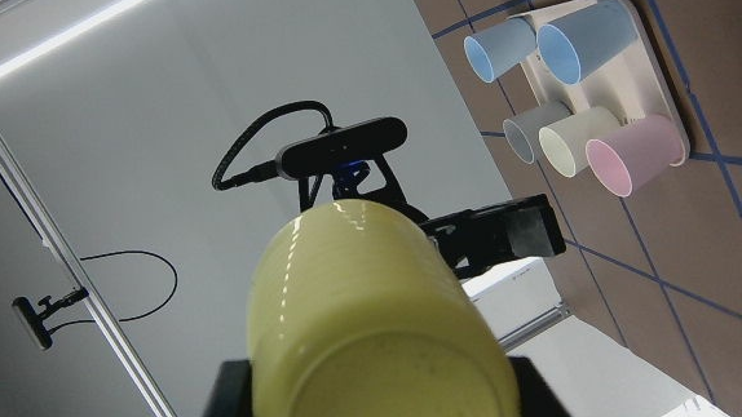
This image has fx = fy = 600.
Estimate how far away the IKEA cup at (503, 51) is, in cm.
86.1
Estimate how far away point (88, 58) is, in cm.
232.7
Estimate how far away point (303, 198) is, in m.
0.452
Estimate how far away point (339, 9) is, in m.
2.428
